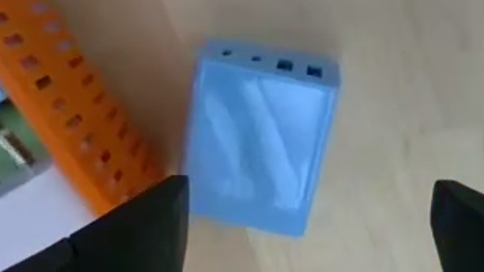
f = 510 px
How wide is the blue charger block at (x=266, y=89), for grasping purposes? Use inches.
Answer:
Around 1.7 in across.
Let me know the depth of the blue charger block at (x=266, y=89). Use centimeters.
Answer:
Somewhere near 15.2 cm.
